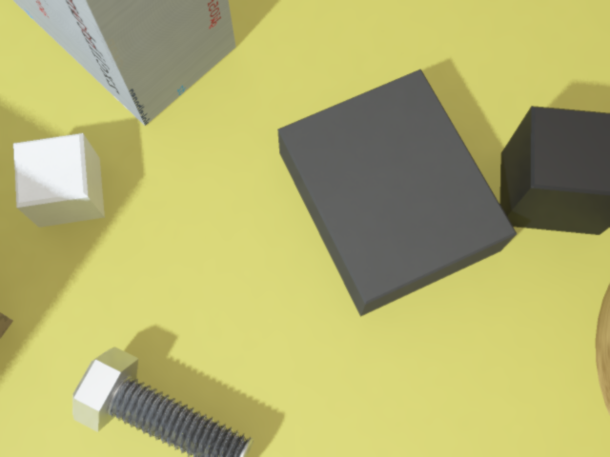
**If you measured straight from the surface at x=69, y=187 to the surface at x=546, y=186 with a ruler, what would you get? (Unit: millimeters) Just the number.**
173

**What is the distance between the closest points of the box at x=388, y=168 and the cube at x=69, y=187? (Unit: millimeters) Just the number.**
74

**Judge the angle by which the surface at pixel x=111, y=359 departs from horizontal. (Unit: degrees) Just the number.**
60

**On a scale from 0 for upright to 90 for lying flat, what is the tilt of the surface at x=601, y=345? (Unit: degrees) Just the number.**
4

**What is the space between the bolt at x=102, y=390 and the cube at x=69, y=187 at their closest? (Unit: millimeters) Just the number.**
55

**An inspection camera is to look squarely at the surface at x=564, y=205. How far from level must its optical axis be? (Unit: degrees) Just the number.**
0

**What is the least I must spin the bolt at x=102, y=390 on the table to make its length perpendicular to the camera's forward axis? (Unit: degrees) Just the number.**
26

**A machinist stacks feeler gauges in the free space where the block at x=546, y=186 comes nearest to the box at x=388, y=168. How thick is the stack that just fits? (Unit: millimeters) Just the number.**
5

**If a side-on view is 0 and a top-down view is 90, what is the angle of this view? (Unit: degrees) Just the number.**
72

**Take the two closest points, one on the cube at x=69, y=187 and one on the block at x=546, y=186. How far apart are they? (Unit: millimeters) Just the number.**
159

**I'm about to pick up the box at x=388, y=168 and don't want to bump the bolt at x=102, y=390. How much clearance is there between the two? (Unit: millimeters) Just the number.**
61

